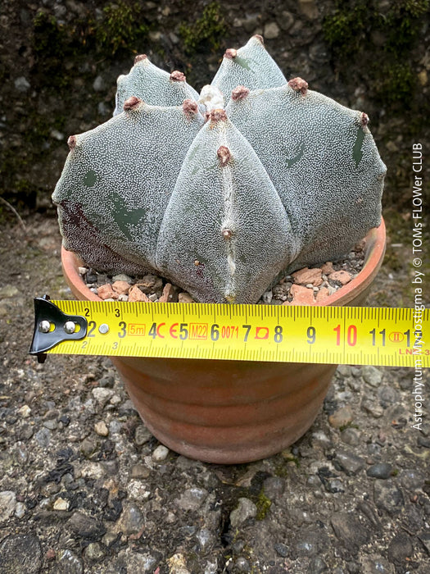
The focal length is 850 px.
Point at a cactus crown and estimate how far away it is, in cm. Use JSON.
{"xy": [219, 179], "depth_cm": 26.3}
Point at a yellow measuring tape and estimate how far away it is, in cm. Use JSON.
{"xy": [243, 334], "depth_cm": 27.2}
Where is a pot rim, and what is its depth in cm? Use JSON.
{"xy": [334, 298], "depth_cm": 28.3}
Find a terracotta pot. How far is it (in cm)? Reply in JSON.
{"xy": [231, 386], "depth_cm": 29.4}
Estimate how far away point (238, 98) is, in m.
0.279
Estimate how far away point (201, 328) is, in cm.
27.4
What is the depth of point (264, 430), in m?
0.322
